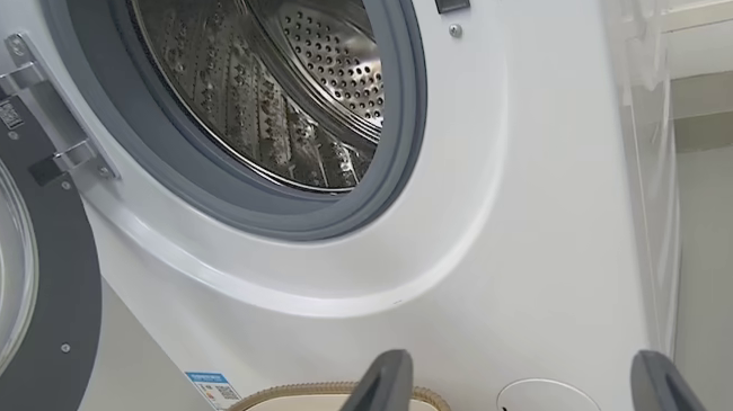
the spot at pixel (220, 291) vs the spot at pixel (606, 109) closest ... the spot at pixel (606, 109)
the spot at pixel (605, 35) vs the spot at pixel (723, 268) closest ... the spot at pixel (605, 35)
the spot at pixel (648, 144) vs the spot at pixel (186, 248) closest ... the spot at pixel (648, 144)
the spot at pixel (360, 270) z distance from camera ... 52.4cm
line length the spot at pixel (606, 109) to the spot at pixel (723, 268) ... 50.4cm
